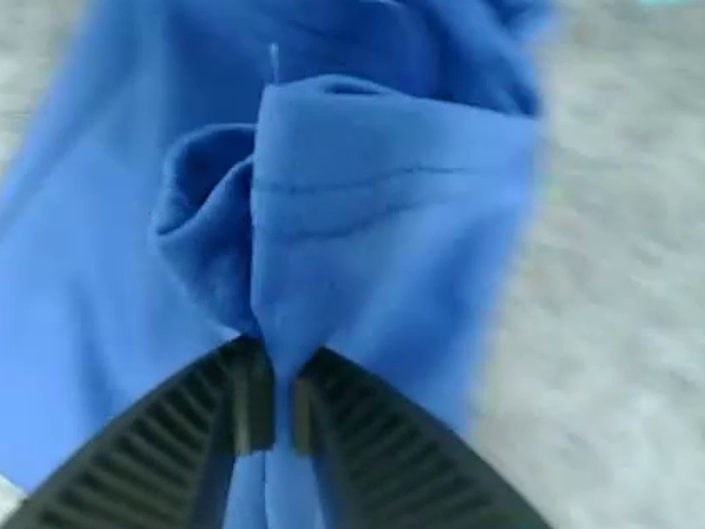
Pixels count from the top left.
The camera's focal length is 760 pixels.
Question: How far from pixel column 504, row 502 is pixel column 526, row 434?
1) 11.7 centimetres
2) 23.8 centimetres
3) 48.5 centimetres
Answer: 1

Question: Estimate how far from the lens pixel column 131, row 173 is.
1) 36.1 centimetres
2) 17.4 centimetres
Answer: 2

Question: Is pixel column 526, row 434 in front of pixel column 198, row 66, as seen from the camera?
1) Yes
2) No
Answer: 2

Question: Which has more distance from the camera: pixel column 14, row 123 or pixel column 150, row 19?
1) pixel column 14, row 123
2) pixel column 150, row 19
Answer: 1

Question: How far is pixel column 14, row 123 located from pixel column 150, row 19?
1) 1.5 centimetres
2) 3.5 centimetres
3) 5.2 centimetres
4) 2.3 centimetres
Answer: 3

Question: For my depth test, please say which of pixel column 106, row 234 and pixel column 504, row 502 is the farther object.
1) pixel column 504, row 502
2) pixel column 106, row 234
Answer: 2

